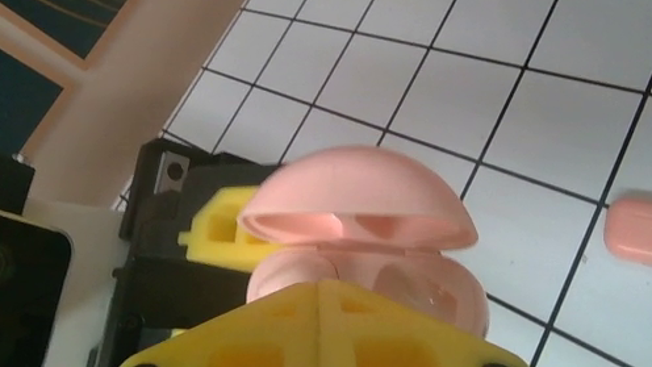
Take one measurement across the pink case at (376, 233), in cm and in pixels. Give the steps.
Real size ≈ 4.4 cm
Edge pixels: (243, 213), (462, 247)
Size in the image = √((462 − 243)² + (247 − 213)²) = 222 px
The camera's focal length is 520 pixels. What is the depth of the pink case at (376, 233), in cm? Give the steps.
Distance = focal length × real size ÷ size in the image = 520 × 4.4 ÷ 222 = 10.3 cm
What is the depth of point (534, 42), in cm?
48.3
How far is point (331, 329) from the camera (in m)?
0.071
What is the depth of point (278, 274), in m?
0.105
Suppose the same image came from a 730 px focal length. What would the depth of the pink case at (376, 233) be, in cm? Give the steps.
Distance = focal length × real size ÷ size in the image = 730 × 4.4 ÷ 222 = 14.5 cm
